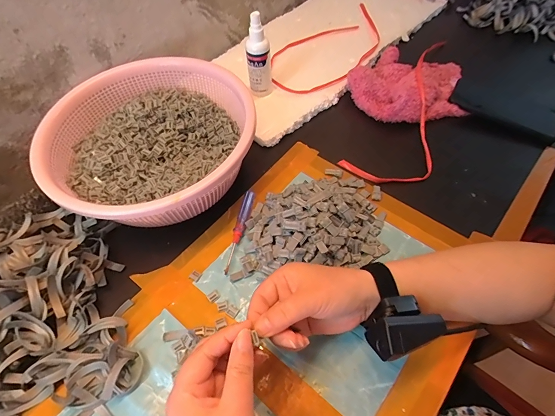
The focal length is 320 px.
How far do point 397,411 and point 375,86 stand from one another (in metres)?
0.446

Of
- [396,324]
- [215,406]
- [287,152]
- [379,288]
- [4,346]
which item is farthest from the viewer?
[287,152]

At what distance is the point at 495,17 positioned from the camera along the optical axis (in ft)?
1.804

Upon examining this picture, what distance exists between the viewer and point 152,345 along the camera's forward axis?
355mm

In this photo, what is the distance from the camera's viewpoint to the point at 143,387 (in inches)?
13.09

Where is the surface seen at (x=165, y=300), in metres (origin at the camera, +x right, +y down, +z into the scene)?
(-0.135, 0.111, 0.384)

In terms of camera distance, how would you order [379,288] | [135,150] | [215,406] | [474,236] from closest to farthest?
[215,406] → [379,288] → [474,236] → [135,150]

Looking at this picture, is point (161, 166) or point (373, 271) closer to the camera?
point (373, 271)

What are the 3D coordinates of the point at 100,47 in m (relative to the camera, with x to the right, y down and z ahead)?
(-0.253, -0.230, 0.457)

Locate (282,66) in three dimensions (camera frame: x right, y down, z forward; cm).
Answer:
(1.0, -26.8, 60.5)

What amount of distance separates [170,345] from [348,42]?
1.813 ft

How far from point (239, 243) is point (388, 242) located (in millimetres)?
193

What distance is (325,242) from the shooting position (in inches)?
14.99

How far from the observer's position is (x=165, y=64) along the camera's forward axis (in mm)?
464

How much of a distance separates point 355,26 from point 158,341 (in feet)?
2.042

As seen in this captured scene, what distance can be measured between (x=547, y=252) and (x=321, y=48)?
46.5 cm

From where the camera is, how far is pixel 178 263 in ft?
1.352

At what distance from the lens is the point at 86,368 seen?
327mm

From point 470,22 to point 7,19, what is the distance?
2.316 feet

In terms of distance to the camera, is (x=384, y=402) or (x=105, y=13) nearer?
(x=384, y=402)

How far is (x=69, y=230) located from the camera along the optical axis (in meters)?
0.438

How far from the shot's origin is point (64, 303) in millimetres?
372

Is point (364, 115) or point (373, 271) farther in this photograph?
point (364, 115)
